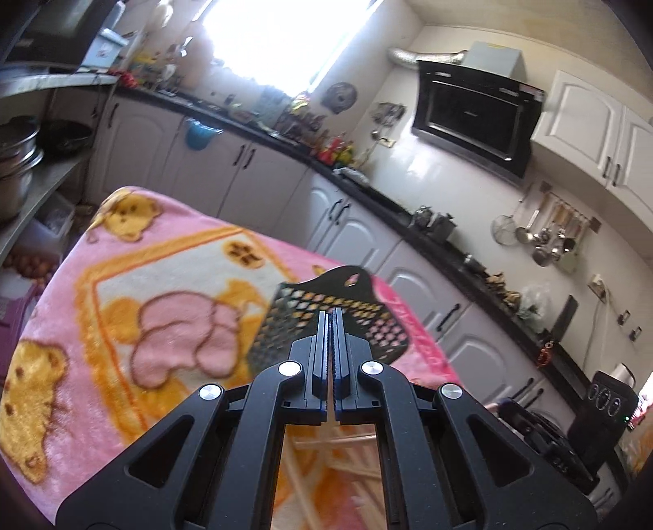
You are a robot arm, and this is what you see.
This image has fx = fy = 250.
Comparing the point at (298, 85) and the point at (193, 121), the more distant object is the point at (298, 85).
Relative to the camera, the point at (164, 323) sits at a depth of 256 millimeters.
When the point at (186, 377) and the point at (120, 166) are compared by distance to the camera, the closer is the point at (186, 377).
The camera is separated from the point at (314, 89) by 1653 millimeters.
The 3D distance between the point at (120, 166) and the point at (164, 323) comes to 1187 millimeters.
The point at (261, 244) appears at a camera distance of 573 millimeters.
